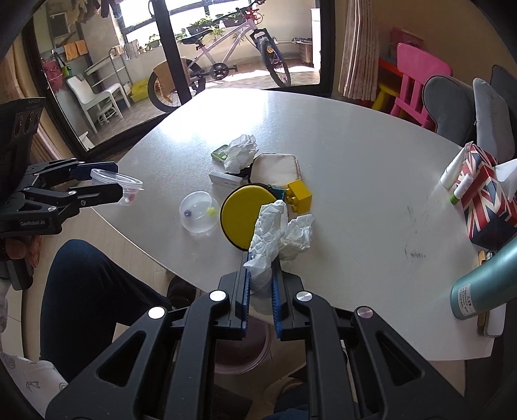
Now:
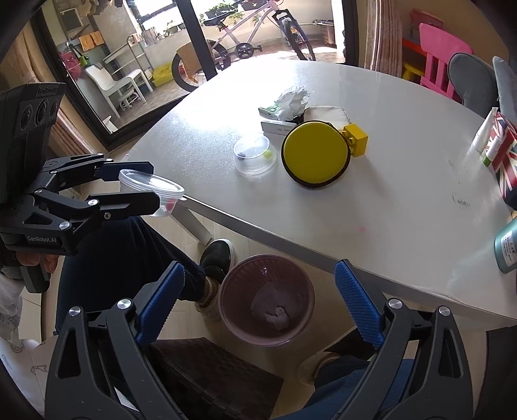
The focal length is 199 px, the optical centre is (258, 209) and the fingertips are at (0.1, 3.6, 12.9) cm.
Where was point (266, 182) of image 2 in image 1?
[209, 240]
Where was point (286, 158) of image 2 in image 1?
[224, 223]
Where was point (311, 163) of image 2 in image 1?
[246, 229]
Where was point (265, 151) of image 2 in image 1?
[209, 209]
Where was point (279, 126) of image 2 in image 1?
[225, 180]
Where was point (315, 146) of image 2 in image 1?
[250, 214]
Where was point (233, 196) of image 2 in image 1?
[178, 253]
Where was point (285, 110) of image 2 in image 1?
[232, 161]
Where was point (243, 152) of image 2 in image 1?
[189, 209]
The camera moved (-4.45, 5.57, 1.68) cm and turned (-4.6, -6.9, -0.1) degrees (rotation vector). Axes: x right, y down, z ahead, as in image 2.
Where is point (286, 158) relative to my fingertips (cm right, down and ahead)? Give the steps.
In image 1: (224, 223)
Lens distortion: small
Without the rotation = (224, 223) rotated by (4.6, 6.9, 0.1) degrees = (248, 207)
Parallax in y = 207 - 158 = 49 px
Pixels from centre = 207 - 209 = -2 px
Depth = (focal length * move down - pixels from centre * move ahead) / parallax = (199 * 5.57 - (-2) * 1.68) / 49 = (1108.43 - (-3.36)) / 49 = 1111.79 / 49 = 22.7 cm
Right of the camera ≈ 3.3 cm
Down from the camera ≈ -6.0 cm
From the fingertips = (right, down, depth) - fingertips = (3.3, -6.0, 22.7) - (0.1, 3.6, 12.9) = (3.2, -9.6, 9.8) cm
Between the fingers? no
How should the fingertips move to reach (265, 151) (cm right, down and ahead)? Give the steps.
In image 1: (209, 209)
Lens distortion: small
Without the rotation = (209, 209) rotated by (4.6, 6.9, 0.1) degrees = (234, 193)
Parallax in y = 193 - 151 = 42 px
Pixels from centre = 193 - 209 = -16 px
Depth = (focal length * move down - pixels from centre * move ahead) / parallax = (199 * 5.57 - (-16) * 1.68) / 42 = (1108.43 - (-26.88)) / 42 = 1135.31 / 42 = 27.0 cm
Right of the camera ≈ 0.9 cm
Down from the camera ≈ -8.1 cm
From the fingertips = (right, down, depth) - fingertips = (0.9, -8.1, 27.0) - (0.1, 3.6, 12.9) = (0.8, -11.7, 14.1) cm
Between the fingers? no
